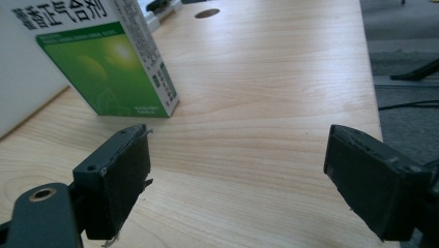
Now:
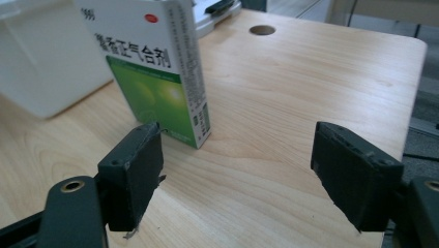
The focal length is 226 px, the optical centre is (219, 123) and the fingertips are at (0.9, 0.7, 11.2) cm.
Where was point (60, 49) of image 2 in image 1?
out of view
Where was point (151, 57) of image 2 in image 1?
[82, 10]
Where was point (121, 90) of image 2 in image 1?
[67, 78]
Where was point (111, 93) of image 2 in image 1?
[64, 102]
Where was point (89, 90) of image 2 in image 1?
[36, 106]
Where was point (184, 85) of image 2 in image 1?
[129, 35]
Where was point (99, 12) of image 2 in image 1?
out of view
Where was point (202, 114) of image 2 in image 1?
[161, 74]
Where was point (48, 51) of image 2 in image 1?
out of view
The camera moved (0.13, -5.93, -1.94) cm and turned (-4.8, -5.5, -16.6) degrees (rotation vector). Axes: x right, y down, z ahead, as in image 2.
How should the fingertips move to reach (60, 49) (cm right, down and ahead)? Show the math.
Same point in image 1: out of view, so can't triangulate
Depth ≈ 25.4 cm
Right of the camera ≈ -18.0 cm
Down from the camera ≈ -8.5 cm
Offset = (right, down, depth) - fingertips = (-18.0, -8.5, 25.4) - (0.9, 0.7, 11.2) = (-18.9, -9.2, 14.2) cm
Between the fingers? no
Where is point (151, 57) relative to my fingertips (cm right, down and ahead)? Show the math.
Same point in image 1: (82, 10)
Lens distortion: small
Without the rotation = (82, 10) rotated by (4.8, 5.5, 16.6) degrees = (144, -41)
Shift in y = -41 - 57 = -98 px
Pixels from centre = -41 - 123 = -164 px
Depth = (focal length * move down - pixels from centre * move ahead) / shift = (226 * (-5.93) - (-164) * (-1.94)) / (-98) = (-1340.18 - 318.16) / (-98) = -1658.34 / (-98) = 16.9 cm
Right of the camera = (x - centre x) * depth / focal length = (151 - 219) * 16.9 / 226 = -5.1 cm
Down from the camera = (y - centre y) * depth / focal length = (57 - 123) * 16.9 / 226 = -4.9 cm
Offset = (right, down, depth) - fingertips = (-5.1, -4.9, 16.9) - (0.9, 0.7, 11.2) = (-6.0, -5.6, 5.7) cm
Between the fingers? no
